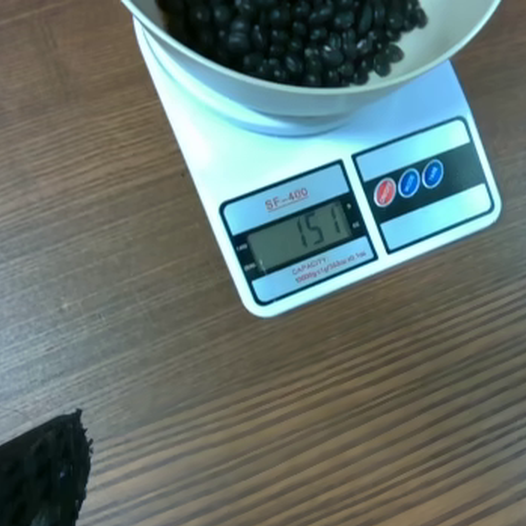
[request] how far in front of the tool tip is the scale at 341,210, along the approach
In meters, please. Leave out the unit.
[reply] 0.172
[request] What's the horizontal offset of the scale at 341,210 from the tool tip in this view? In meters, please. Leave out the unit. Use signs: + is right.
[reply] +0.008
